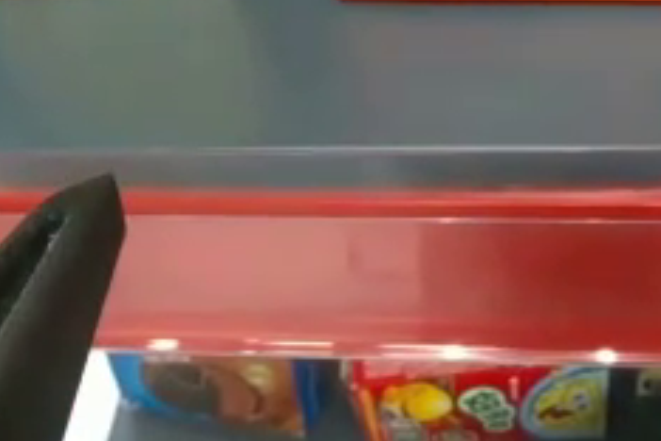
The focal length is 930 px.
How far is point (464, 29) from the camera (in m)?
0.22
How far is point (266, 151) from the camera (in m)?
0.20
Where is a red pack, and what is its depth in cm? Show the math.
Position in the image: (439, 405)
Endpoints: (357, 407), (605, 407)
Apparent size = 605 - 357 = 248 px
Actual size ~ 14.7 cm
Distance = focal length * actual size / apparent size = 930 * 14.7 / 248 = 55.1 cm
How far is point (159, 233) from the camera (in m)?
0.20
